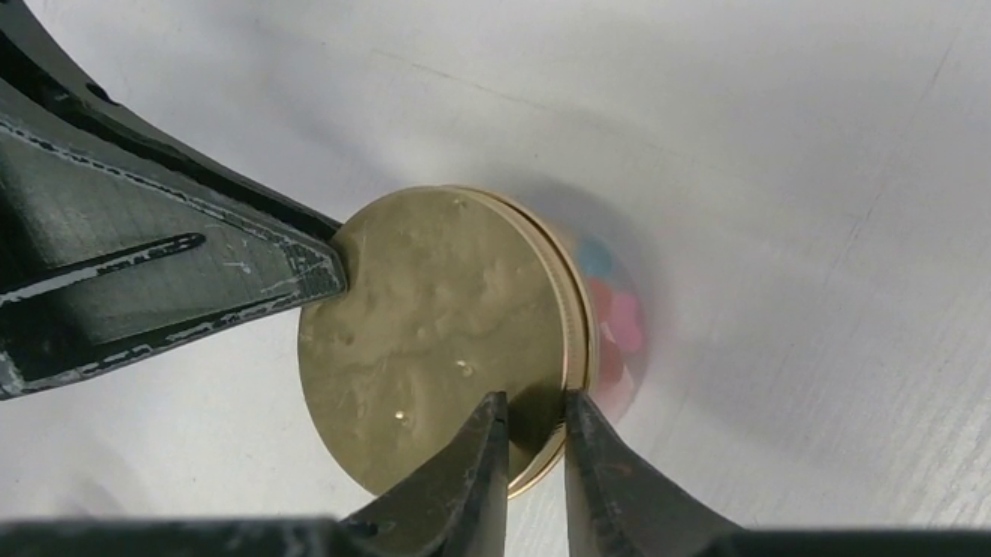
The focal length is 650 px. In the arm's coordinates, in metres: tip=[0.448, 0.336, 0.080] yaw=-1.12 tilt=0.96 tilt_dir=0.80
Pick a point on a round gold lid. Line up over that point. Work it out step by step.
Round gold lid: at (457, 323)
Going straight down, the gripper lands at: (539, 406)
Gap right in the picture ~ -0.021 m
Gap up in the picture ~ 0.019 m
Picture right, in the arm's axes = (cos(yaw), sin(yaw)) = (cos(-1.12), sin(-1.12)) = (0.436, -0.900)
Picture up, in the arm's axes = (-sin(yaw), cos(yaw)) = (0.900, 0.436)
Move = gap right * picture right + gap up * picture up = -0.021 * (0.436, -0.900) + 0.019 * (0.900, 0.436) = (0.008, 0.027) m
Target = tip + move = (0.448, 0.336) + (0.008, 0.027) = (0.456, 0.363) m
Distance to move = sqrt(0.008**2 + 0.027**2) = 0.028 m
Lined up already (within 0.02 m)? 0.028 >= 0.02, so no
